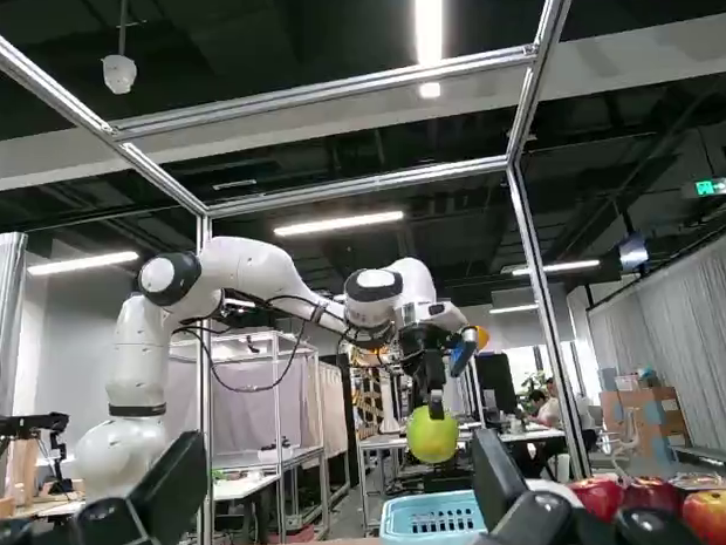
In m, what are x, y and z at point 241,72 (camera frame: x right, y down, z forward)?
(-0.779, -1.291, 2.914)

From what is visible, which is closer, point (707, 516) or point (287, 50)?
point (707, 516)

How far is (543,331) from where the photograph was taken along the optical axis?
138.9cm

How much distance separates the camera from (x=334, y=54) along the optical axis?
9.472 feet

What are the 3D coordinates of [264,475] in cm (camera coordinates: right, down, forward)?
(-64.6, 132.7, 296.5)

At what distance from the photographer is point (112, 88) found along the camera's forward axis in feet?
6.580

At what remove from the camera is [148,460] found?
2.508ft

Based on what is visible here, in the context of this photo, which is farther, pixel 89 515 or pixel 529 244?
pixel 529 244

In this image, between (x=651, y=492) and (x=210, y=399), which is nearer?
(x=651, y=492)

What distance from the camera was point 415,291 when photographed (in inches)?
32.77

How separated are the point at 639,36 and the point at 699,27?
12.83 inches

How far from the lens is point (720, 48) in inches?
101.53

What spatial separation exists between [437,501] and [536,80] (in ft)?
3.282

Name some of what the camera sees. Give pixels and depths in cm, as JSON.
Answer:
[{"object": "green apple", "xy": [432, 437], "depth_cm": 74.1}, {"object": "blue basket", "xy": [432, 518], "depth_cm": 87.7}]

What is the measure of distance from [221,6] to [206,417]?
2207 millimetres

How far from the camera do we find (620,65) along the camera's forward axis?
8.694ft

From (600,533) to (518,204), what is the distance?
150.0 centimetres

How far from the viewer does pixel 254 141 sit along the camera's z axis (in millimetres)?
2866
